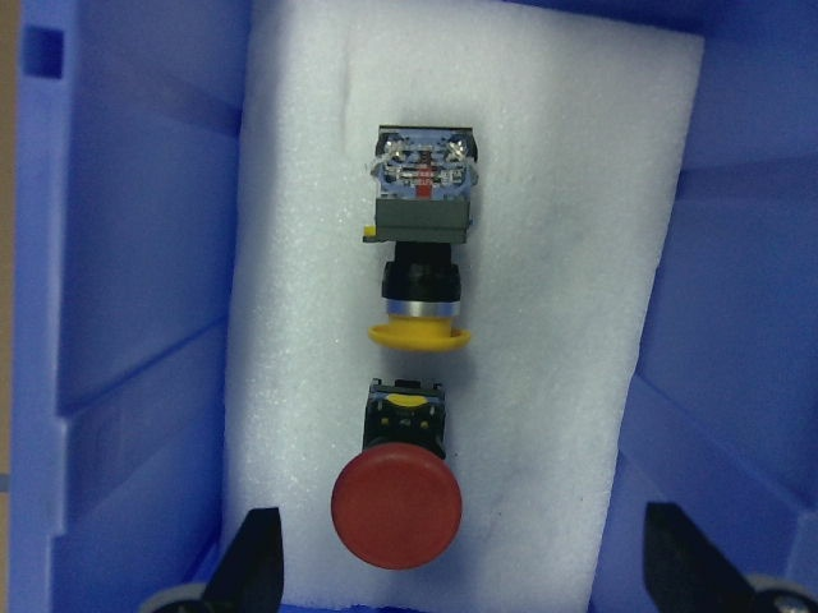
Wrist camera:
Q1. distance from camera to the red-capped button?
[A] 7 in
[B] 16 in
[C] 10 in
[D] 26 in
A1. A

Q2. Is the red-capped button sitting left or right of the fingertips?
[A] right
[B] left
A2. B

